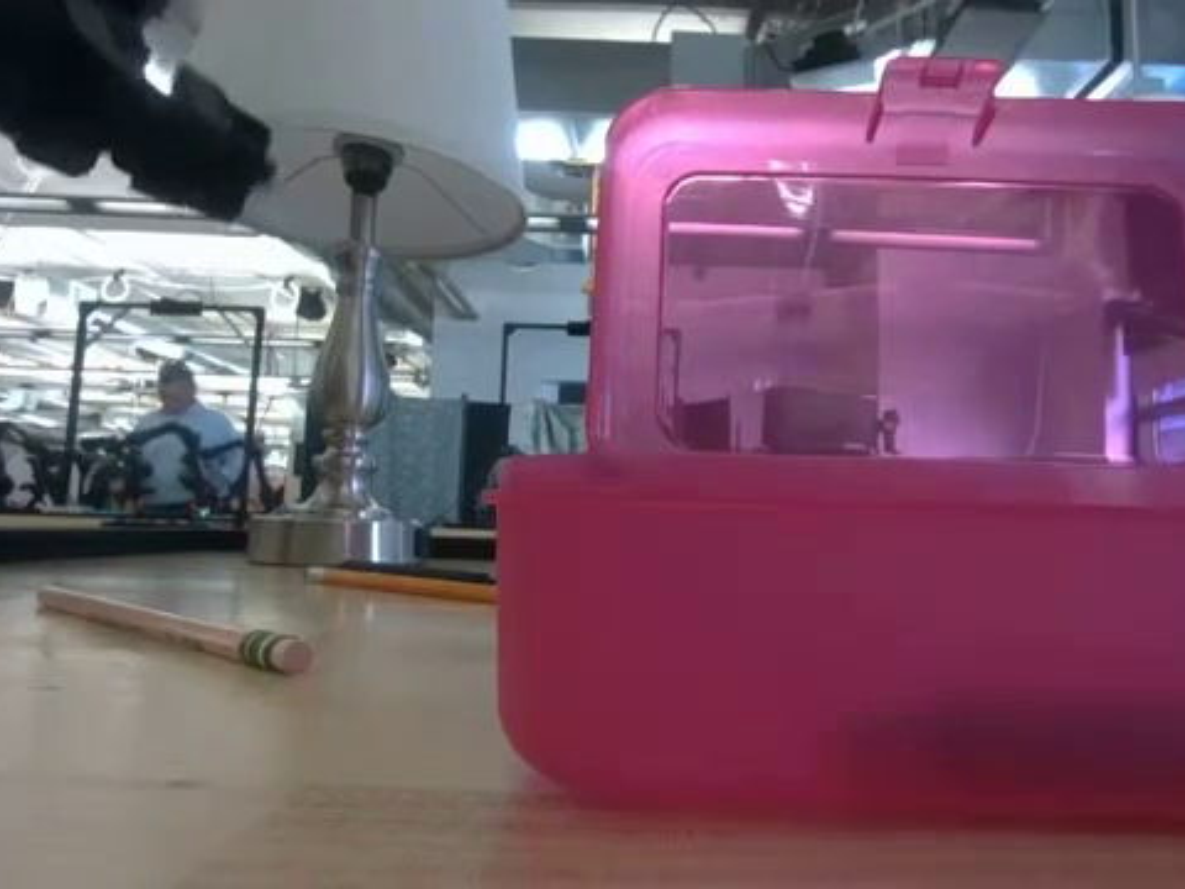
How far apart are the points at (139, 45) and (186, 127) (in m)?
0.098
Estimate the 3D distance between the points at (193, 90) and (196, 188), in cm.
4.7
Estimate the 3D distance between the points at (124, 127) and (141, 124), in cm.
0.6
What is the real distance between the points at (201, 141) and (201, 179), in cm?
4.4
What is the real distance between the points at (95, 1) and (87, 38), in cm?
6.0
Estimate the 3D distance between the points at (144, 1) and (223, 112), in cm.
5.0
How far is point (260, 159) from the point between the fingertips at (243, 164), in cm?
1.5
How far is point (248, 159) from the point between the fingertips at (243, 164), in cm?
1.7
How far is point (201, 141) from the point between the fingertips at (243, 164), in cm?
1.8
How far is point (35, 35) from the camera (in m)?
0.285
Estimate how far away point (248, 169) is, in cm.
32.7
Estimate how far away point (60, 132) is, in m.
0.292
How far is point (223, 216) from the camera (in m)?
0.411
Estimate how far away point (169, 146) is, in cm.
29.5
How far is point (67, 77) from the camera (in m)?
0.298
